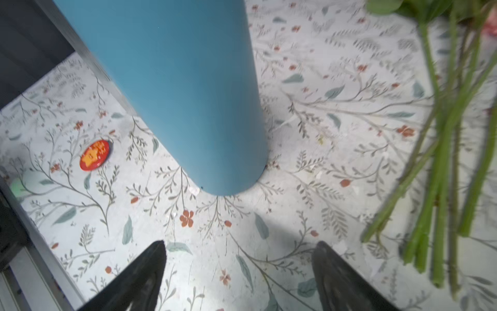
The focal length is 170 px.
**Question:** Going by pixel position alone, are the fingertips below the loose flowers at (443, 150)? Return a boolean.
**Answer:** true

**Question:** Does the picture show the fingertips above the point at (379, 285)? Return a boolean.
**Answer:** true

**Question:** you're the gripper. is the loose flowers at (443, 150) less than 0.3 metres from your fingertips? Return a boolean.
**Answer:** true

